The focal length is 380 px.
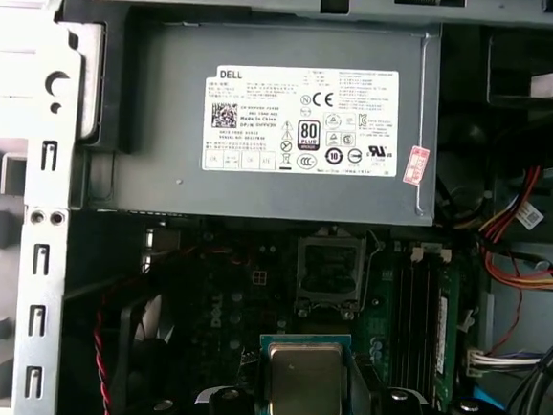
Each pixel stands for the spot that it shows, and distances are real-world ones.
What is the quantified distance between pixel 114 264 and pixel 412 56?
178 mm

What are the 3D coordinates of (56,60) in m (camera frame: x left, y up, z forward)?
(0.081, 0.054, 0.142)

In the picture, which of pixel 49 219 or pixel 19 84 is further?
pixel 19 84

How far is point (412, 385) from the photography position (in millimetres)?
280

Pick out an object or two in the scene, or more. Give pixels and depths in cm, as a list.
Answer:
- socket (332, 269): 27.8 cm
- cpu (306, 380): 15.2 cm
- power supply (276, 127): 15.3 cm

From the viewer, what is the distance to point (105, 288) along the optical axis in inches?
7.05

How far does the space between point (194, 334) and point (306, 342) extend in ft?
0.52

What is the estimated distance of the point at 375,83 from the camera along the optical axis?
152 mm

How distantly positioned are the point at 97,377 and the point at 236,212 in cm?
9.6

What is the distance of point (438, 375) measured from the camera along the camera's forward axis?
26.4 cm

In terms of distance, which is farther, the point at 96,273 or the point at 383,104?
the point at 96,273

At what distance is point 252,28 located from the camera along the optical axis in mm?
154

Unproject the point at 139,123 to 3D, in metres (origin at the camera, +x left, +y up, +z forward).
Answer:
(0.055, 0.034, 0.154)

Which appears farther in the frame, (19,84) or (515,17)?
(19,84)

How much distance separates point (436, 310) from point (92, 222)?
23.6 centimetres

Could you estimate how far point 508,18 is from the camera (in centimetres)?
14.3

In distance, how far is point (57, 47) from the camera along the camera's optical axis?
0.466ft

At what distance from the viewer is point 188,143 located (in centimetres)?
15.3
